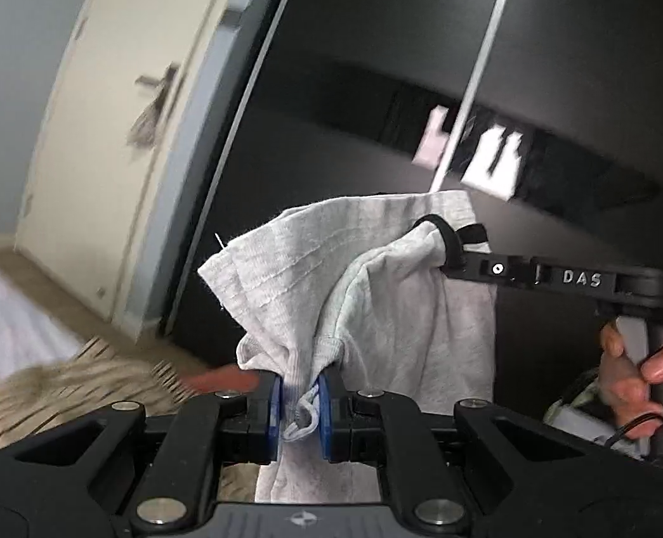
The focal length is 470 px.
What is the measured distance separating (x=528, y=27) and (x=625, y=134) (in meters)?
0.441

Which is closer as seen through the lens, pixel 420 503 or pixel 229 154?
pixel 420 503

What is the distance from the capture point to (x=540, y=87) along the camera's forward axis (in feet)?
4.122

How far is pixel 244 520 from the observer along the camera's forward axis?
5.9cm

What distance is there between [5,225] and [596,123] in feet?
8.164

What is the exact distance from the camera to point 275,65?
1536 millimetres

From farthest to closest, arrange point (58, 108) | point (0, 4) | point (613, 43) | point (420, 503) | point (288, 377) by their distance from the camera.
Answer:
point (58, 108) > point (0, 4) > point (613, 43) > point (288, 377) > point (420, 503)

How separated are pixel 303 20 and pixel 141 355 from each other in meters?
1.370

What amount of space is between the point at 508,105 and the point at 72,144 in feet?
5.707

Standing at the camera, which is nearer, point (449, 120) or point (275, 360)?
point (275, 360)

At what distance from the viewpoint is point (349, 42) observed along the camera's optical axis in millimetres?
1441

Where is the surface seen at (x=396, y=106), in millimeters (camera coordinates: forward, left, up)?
(1408, -208, 505)

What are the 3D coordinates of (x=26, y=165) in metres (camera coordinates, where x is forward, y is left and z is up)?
(1.871, 1.440, 0.494)

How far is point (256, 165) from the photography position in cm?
159.1

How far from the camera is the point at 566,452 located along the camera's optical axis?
0.250ft

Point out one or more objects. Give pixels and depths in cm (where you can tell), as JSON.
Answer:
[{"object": "grey garment", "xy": [363, 294]}, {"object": "striped beige cloth", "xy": [59, 402]}, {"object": "dark glossy wardrobe", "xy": [522, 47], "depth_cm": 126.0}]

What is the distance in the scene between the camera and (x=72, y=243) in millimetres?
1840

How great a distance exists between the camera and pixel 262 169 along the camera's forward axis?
5.188 ft
